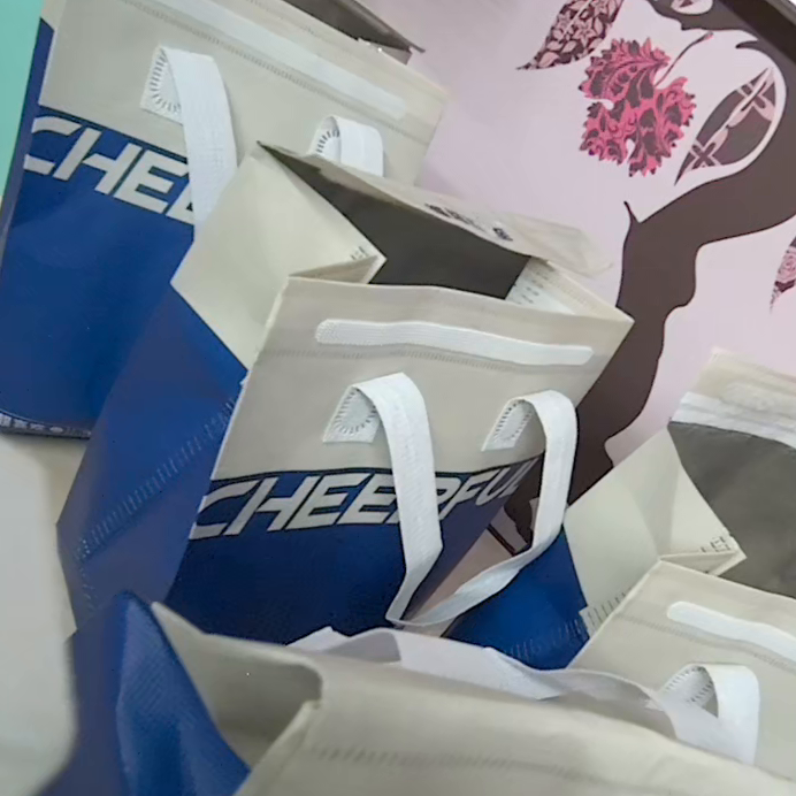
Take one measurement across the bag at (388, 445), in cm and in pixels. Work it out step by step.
Actual size ≈ 20.6 cm
Edge pixels: (132, 360), (566, 505)
Apparent size = √((566 − 132)² + (505 − 360)²) = 458 px
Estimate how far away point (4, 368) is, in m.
0.404
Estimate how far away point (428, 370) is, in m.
0.319
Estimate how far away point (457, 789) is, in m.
0.142
